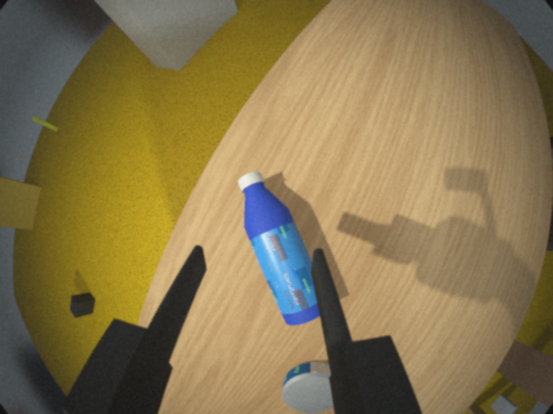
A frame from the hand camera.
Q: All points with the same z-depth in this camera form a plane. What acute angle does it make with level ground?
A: about 11°
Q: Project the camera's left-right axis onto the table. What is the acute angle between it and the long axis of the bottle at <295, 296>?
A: about 67°
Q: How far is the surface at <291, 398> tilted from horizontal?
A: about 0°
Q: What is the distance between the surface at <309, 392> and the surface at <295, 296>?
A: about 15.4 cm
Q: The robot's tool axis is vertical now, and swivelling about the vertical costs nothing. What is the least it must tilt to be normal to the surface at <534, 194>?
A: about 0°
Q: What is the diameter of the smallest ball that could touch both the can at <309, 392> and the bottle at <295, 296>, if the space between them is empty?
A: about 8.2 cm
